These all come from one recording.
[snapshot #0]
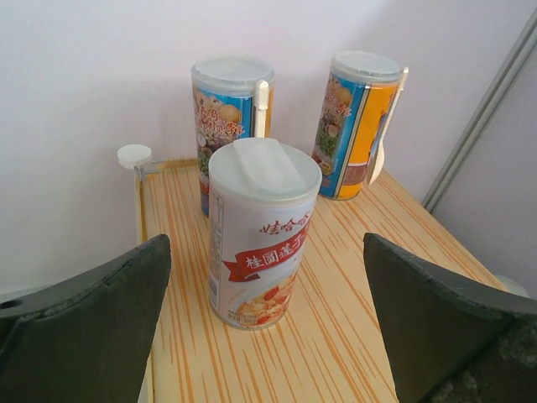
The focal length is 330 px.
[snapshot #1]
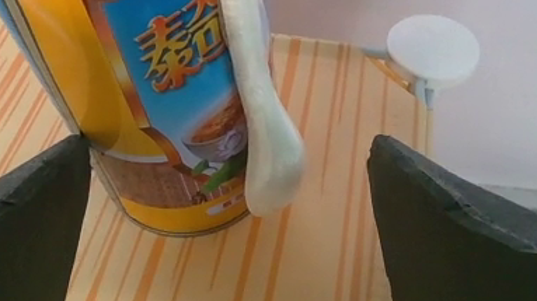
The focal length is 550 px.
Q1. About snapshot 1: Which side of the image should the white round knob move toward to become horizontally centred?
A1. left

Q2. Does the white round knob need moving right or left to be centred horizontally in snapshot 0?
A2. right

